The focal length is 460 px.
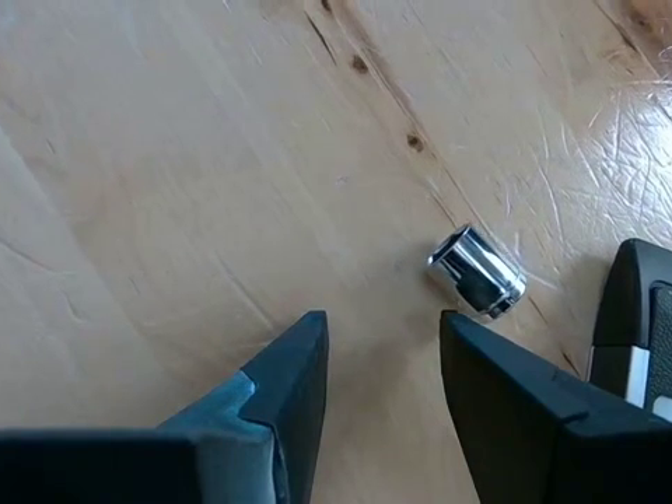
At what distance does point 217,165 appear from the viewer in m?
0.115

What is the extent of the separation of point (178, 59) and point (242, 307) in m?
0.066

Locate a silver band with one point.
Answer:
(637,377)

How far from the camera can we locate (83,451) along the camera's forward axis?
3.5cm

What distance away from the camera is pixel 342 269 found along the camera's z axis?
0.381 feet

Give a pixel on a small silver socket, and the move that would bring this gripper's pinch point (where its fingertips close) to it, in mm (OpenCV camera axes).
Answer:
[478,270], offset (24, -14, 5)

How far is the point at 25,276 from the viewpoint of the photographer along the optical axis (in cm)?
10.1

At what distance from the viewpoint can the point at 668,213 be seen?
5.53 inches

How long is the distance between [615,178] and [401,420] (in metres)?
0.100

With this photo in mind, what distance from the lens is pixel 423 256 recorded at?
121 mm

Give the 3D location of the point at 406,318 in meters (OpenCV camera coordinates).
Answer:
(0.018, 0.017, 0.117)

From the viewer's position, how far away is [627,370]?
4.40 inches

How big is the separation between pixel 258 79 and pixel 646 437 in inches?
4.46

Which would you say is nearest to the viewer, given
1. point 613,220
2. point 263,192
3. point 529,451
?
point 529,451

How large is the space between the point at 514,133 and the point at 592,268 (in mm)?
46

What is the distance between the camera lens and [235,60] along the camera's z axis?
12.1cm

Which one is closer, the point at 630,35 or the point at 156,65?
the point at 156,65

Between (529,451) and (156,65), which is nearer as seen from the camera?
(529,451)

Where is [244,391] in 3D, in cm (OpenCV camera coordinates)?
(-1.4, 2.1, 6.8)
